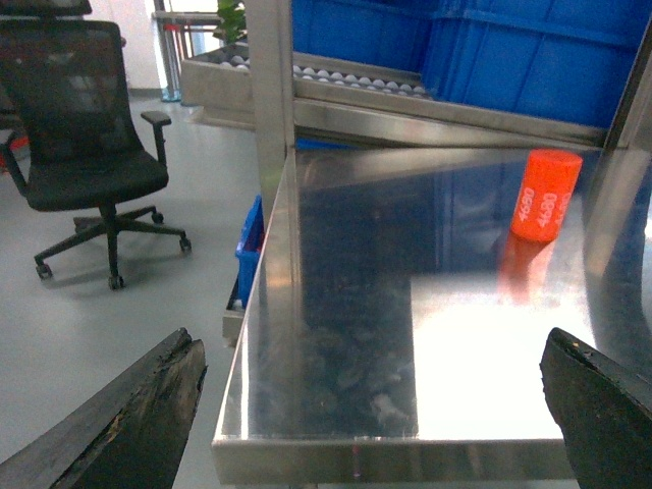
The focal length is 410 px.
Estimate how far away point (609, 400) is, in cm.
7.6
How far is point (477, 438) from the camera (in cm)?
22.4
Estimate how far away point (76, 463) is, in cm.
6.1
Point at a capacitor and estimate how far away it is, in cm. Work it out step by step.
Location: (546, 194)
Opposite edges: (521, 188), (569, 202)
Size in the image = √((569 − 521)² + (202 − 188)²) = 50 px
Physical size ≈ 4.6 cm
Depth = focal length × physical size ÷ size in the image = 410 × 4.6 ÷ 50 = 37.7 cm
